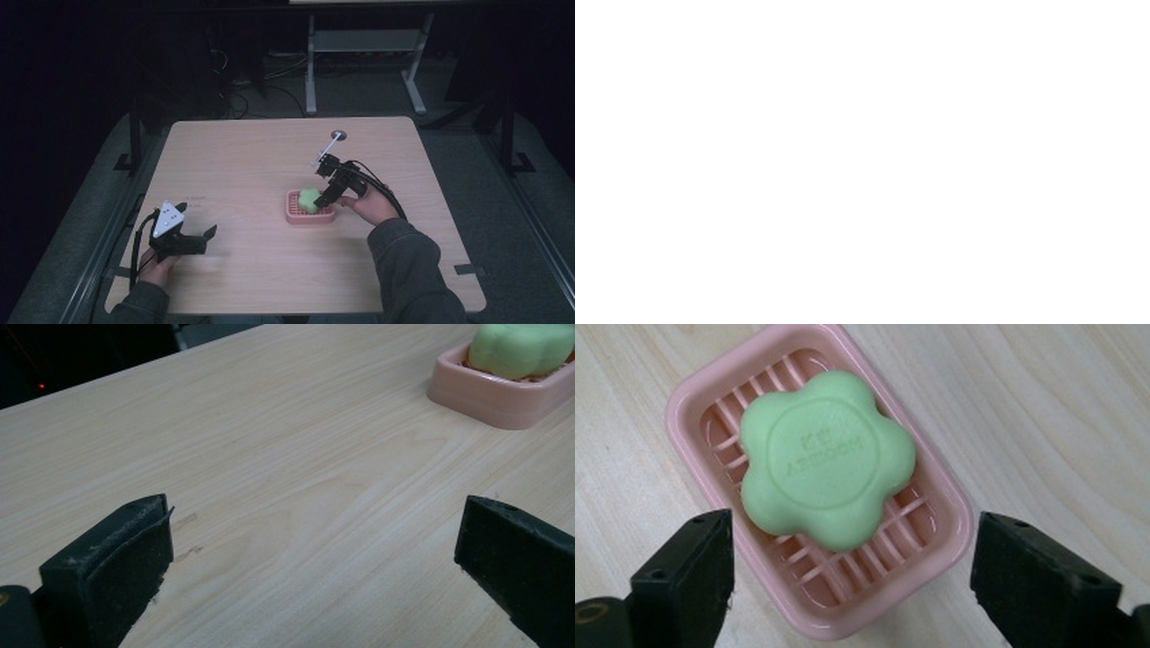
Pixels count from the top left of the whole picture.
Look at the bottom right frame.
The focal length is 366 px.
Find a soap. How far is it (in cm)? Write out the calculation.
Pixel: (823, 448)
Edges: (827, 371), (827, 548)
Size in pixels = 548 - 371 = 177 px
Actual size ≈ 6.2 cm
Distance from the camera = focal length × actual size / size in pixels = 366 × 6.2 / 177 = 12.8 cm
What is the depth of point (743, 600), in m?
0.17
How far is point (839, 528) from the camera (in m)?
0.12
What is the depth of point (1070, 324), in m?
0.18
